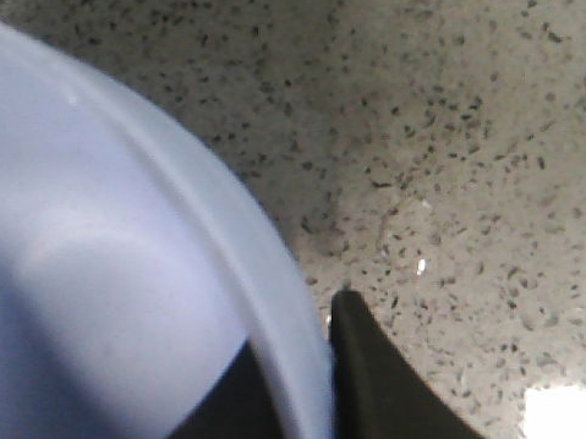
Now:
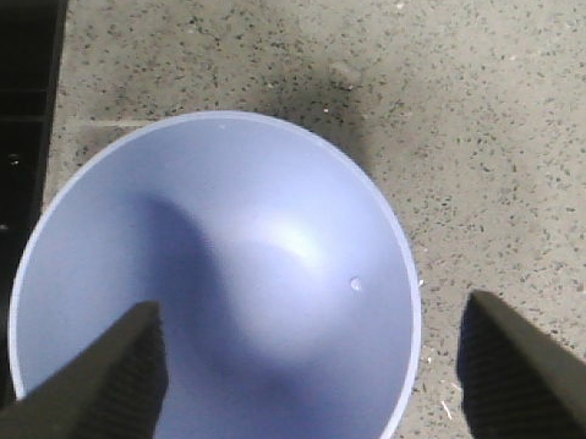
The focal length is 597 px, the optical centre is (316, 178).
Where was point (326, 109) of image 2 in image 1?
out of view
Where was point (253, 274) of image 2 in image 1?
[109, 272]
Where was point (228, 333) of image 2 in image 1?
[76, 376]
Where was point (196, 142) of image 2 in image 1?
out of view
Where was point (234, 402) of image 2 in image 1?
out of view
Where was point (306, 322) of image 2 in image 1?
[211, 357]
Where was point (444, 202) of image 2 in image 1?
[467, 111]
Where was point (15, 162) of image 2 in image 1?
out of view
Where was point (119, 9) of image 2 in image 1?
out of view
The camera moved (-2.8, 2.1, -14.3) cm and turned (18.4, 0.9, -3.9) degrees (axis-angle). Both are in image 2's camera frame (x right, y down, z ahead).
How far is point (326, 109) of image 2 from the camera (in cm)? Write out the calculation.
In image 1: out of view, so can't triangulate
Estimated depth ≈ 30.2 cm
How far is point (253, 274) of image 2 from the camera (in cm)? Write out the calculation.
In image 1: (109, 272)
Lens distortion: small
Corrected for the turn = (109, 272) rotated by (-18.4, -0.9, 3.9) degrees = (62, 471)
Parallax in y = 471 - 274 = 197 px
Pixels from centre = 471 - 178 = 293 px
Depth = (focal length * move down - pixels from centre * move ahead) / parallax = (597 * 2.1 - 293 * (-14.3)) / 197 = (1253.7 - (-4189.9)) / 197 = 5443.6 / 197 = 27.6 cm
